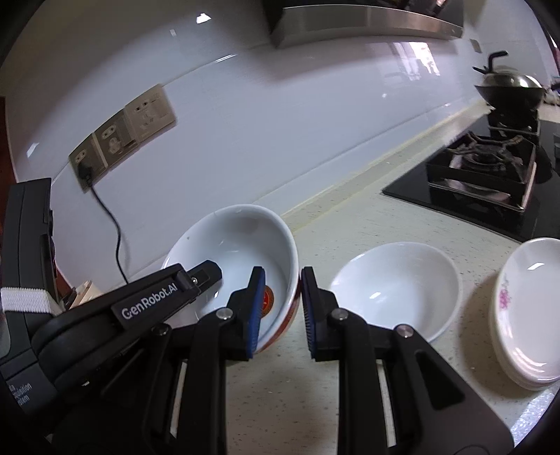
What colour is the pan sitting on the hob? The pan is black.
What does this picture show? A black robotic gripper is at a white bowl on a speckled kitchen counter, with more white dishes and a gas hob nearby.
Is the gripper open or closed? The gripper is partly closed, with its fingers around the rim of a bowl.
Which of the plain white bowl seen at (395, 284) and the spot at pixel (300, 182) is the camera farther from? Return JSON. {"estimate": "spot at pixel (300, 182)"}
